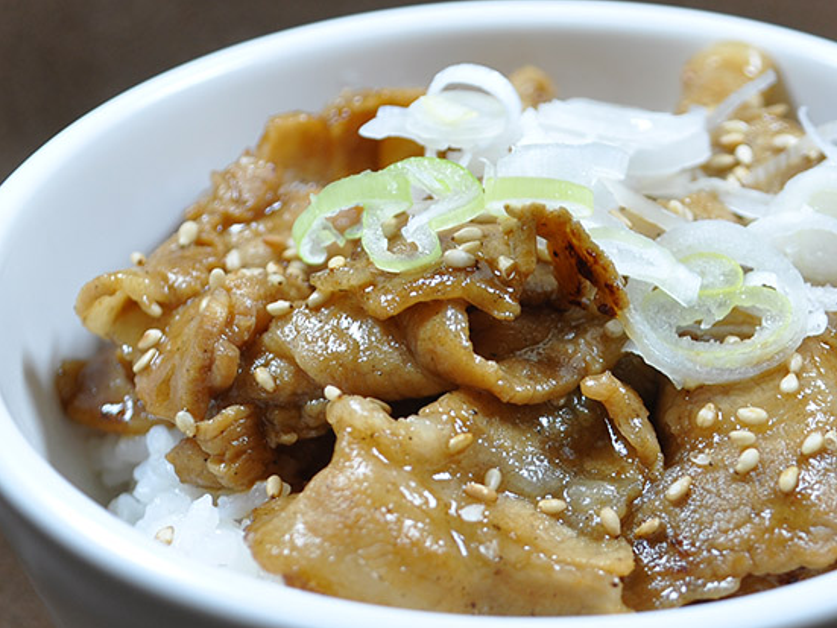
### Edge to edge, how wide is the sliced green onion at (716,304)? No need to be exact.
20 mm.

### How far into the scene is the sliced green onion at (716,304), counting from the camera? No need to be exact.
235 mm.

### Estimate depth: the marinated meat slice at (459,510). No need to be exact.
218 mm.

